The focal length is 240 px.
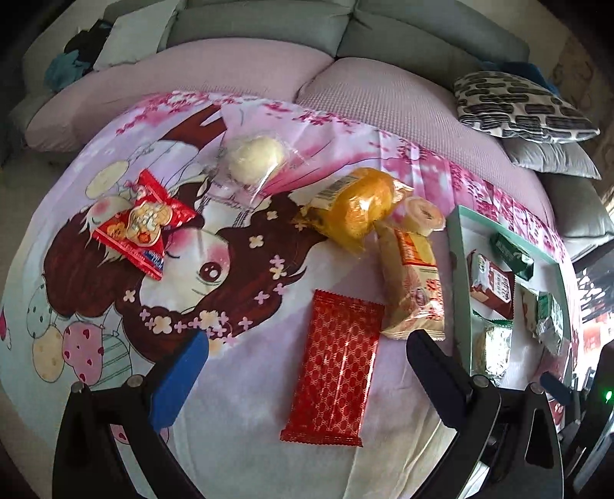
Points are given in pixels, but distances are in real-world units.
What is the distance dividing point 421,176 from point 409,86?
0.383 metres

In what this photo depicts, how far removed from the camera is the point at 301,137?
27.2 cm

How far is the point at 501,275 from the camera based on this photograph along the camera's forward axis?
0.644ft

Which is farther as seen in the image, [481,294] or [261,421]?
[481,294]

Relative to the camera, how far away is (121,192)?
19.2cm

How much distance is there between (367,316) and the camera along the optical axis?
0.598ft

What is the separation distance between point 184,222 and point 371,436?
242mm

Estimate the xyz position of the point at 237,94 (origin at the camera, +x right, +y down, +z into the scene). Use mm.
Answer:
(-119, -294, 319)

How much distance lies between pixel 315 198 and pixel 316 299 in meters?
0.082

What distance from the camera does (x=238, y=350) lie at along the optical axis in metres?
0.163

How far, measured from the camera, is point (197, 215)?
0.204m

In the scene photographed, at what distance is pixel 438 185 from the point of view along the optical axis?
0.900 feet

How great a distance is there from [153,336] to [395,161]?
337 millimetres

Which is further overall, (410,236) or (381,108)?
(381,108)

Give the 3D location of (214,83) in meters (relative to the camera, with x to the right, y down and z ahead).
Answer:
(-0.190, -0.375, 0.354)

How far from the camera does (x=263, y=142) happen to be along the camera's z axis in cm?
20.0

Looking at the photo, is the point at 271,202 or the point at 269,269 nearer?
the point at 269,269

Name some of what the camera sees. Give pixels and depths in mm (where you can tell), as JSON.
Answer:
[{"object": "cartoon-print cloth", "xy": [246, 441], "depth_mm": 133}, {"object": "yellow cake", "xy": [357, 213], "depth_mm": 179}, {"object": "long red patterned wafer packet", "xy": [335, 370], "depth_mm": 159}, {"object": "red candy packet", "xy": [144, 225], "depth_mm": 148}, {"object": "beige-orange packet", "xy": [416, 284], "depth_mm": 161}, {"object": "grey pillow", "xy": [553, 157]}]
